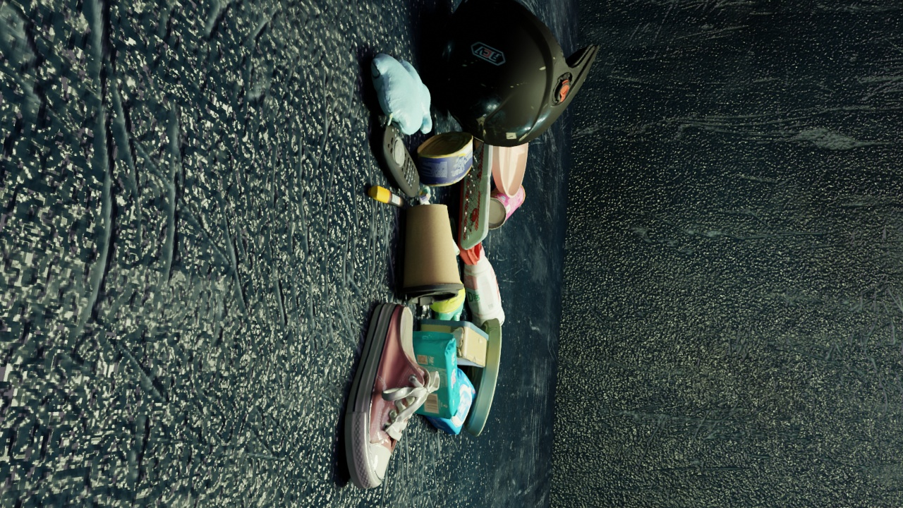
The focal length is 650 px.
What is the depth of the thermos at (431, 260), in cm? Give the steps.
Edge pixels: (428, 204), (428, 304)
Actual size parallel to the image plane ≈ 14.7 cm
Apparent size = 304 - 204 = 100 px
Distance from the camera = focal length * actual size / apparent size = 650 * 14.7 / 100 = 95.5 cm
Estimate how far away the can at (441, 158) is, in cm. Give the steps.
Edge pixels: (417, 158), (472, 158)
Actual size parallel to the image plane ≈ 8.8 cm
Apparent size = 472 - 417 = 55 px
Distance from the camera = focal length * actual size / apparent size = 650 * 8.8 / 55 = 104.0 cm
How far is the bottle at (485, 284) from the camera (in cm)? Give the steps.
Edge pixels: (481, 243), (499, 322)
Actual size parallel to the image plane ≈ 16.4 cm
Apparent size = sqrt((499 - 481)^2 + (322 - 243)^2) = 81 px
Distance from the camera = focal length * actual size / apparent size = 650 * 16.4 / 81 = 131.6 cm
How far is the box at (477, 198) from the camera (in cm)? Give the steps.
Edge pixels: (477, 142), (473, 246)
Actual size parallel to the image plane ≈ 19.3 cm
Apparent size = sqrt((477 - 473)^2 + (246 - 142)^2) = 104 px
Distance from the camera = focal length * actual size / apparent size = 650 * 19.3 / 104 = 120.6 cm
